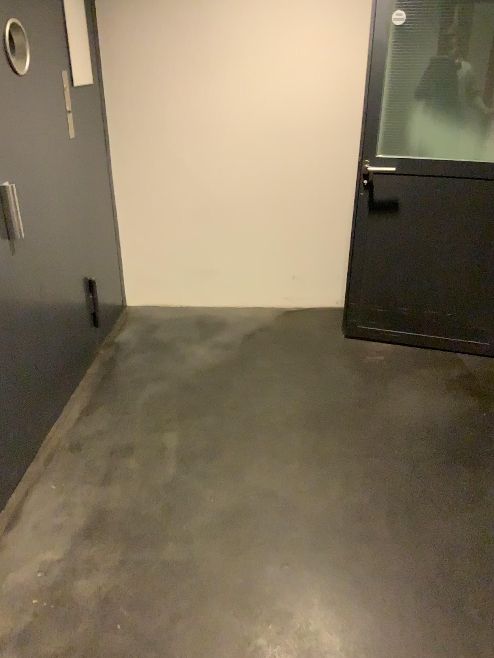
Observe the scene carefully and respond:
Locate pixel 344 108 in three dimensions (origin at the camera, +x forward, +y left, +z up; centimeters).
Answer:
(316, -57, 123)

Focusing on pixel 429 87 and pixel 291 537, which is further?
pixel 429 87

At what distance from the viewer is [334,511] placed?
2.01 m

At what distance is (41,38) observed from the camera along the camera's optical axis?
7.48 feet

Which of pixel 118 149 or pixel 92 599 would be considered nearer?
pixel 92 599

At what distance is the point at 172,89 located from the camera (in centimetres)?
314

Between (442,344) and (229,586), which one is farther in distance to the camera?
(442,344)

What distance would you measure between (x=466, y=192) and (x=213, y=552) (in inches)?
81.5

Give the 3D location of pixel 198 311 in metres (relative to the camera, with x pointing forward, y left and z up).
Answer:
(3.67, 0.32, 0.07)

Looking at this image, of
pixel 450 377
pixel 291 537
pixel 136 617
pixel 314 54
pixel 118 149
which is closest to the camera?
pixel 136 617

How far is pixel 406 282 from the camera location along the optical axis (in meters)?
3.04

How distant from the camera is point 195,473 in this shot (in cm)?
221

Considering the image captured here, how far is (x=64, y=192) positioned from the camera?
101 inches

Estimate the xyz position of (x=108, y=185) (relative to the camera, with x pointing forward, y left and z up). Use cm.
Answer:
(334, 84, 83)

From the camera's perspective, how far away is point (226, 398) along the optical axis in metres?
2.71

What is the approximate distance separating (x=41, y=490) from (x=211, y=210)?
1.98m

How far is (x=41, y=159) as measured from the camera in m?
2.28

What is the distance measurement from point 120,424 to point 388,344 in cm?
158

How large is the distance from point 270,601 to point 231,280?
228 centimetres

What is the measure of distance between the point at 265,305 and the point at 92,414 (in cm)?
150

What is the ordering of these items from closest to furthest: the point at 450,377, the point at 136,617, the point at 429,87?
the point at 136,617, the point at 429,87, the point at 450,377

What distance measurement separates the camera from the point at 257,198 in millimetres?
3406

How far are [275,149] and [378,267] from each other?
94cm
